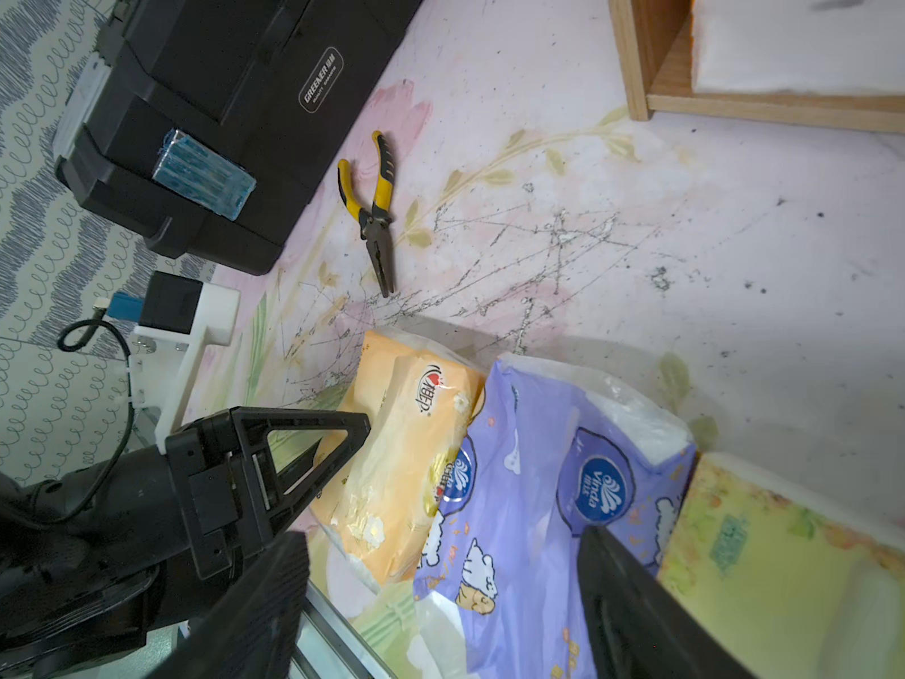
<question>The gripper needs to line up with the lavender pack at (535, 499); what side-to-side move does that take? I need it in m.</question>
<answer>Approximately 0.044 meters right.</answer>
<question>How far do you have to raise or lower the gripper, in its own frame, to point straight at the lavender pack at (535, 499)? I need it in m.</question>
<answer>Shift 0.057 meters down.</answer>
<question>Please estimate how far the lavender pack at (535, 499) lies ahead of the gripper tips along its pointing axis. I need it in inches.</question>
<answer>The lavender pack at (535, 499): 2.5 inches.</answer>
